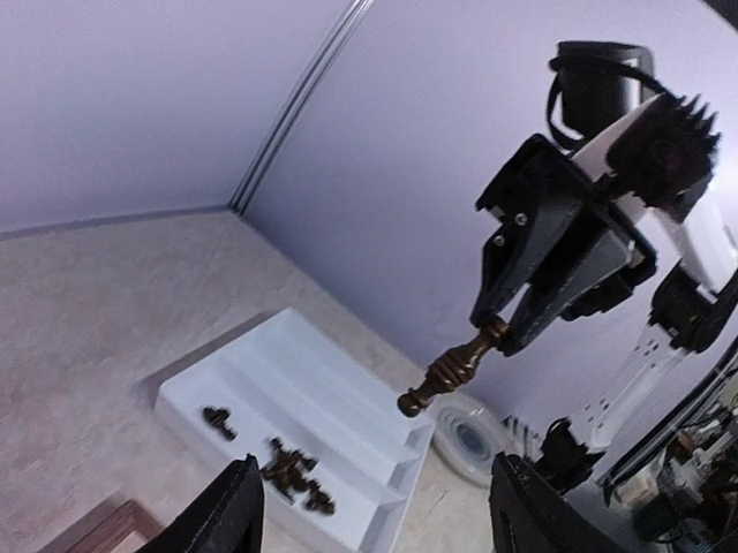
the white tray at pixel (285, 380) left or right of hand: left
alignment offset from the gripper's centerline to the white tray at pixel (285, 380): left: 10.7 cm, down: 25.1 cm
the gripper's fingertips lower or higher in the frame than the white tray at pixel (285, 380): lower
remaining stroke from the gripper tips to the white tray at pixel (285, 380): 33.0 cm
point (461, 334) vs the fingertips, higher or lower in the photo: higher
